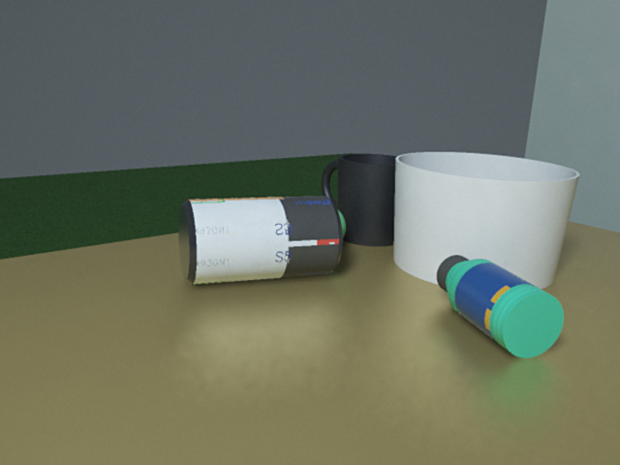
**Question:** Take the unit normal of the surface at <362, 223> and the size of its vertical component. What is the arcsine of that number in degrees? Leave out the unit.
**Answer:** 4

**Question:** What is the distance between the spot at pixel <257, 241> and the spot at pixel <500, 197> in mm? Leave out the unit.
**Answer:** 189

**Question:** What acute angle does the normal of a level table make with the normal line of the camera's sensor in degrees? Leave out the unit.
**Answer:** 75

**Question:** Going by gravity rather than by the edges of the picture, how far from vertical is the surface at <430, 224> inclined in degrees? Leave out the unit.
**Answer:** 4

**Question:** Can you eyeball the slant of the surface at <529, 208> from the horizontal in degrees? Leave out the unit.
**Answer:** 86

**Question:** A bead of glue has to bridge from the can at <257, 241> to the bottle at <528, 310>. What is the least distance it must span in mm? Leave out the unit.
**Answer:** 77

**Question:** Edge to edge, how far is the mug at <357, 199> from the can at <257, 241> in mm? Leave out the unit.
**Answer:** 70

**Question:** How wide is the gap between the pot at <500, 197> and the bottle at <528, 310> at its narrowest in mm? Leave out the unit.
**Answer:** 18

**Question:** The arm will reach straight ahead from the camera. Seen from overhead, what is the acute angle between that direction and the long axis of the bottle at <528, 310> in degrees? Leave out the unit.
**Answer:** 17

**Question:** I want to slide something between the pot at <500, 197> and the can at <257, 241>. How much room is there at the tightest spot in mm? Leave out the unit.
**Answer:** 64

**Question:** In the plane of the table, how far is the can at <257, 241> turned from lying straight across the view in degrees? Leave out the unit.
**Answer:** 20

